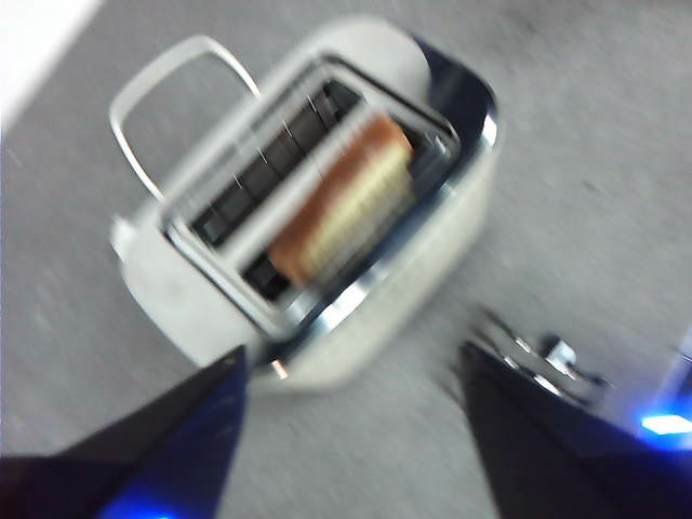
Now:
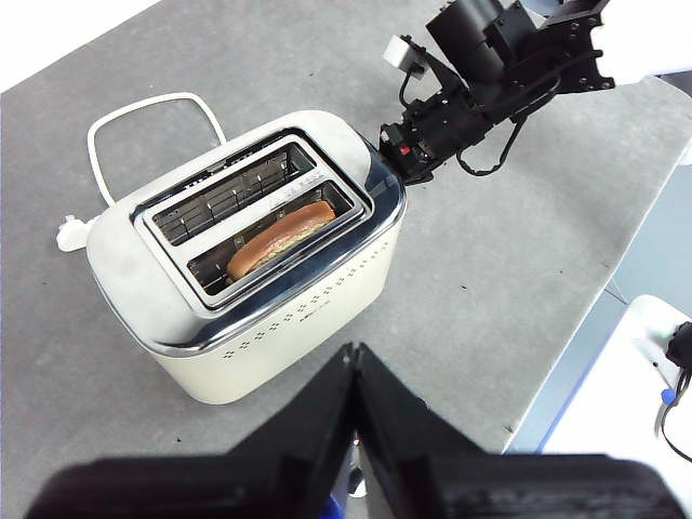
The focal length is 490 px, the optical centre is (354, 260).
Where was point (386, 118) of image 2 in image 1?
out of view
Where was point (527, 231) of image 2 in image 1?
[660, 88]
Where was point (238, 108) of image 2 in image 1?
[259, 39]
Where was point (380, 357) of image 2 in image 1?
[498, 299]
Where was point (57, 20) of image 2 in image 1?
[40, 1]
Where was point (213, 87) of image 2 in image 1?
[224, 20]
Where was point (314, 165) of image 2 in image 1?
[360, 99]
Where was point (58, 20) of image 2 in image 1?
[41, 1]
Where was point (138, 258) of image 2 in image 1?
[185, 281]
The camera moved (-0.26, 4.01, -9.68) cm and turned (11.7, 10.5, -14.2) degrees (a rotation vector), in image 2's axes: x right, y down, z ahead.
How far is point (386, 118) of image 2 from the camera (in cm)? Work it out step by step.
Match in image 1: out of view, so can't triangulate
Depth ≈ 69.9 cm
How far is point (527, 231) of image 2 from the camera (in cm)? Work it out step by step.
Match in image 1: (660, 88)
Lens distortion: small
Without the rotation = (660, 88) rotated by (-11.7, -10.5, 14.2) degrees = (556, 263)
Parallax in y = 263 − 231 = 32 px
Pixels from centre = 263 − 260 = 3 px
Depth = (focal length × move down − pixels from centre × move ahead) ÷ parallax = (490 × 4.01 − 3 × (-9.68)) ÷ 32 = (1964.9 − (-29.04)) ÷ 32 = 1993.94 ÷ 32 = 62.3 cm
